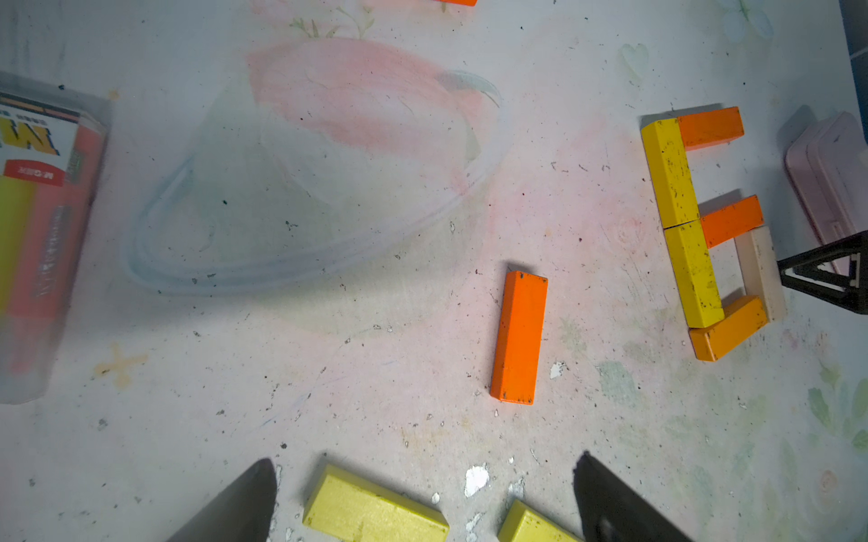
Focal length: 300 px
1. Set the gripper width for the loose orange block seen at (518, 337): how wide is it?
0.032 metres
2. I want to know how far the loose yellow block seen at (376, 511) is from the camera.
0.189 metres
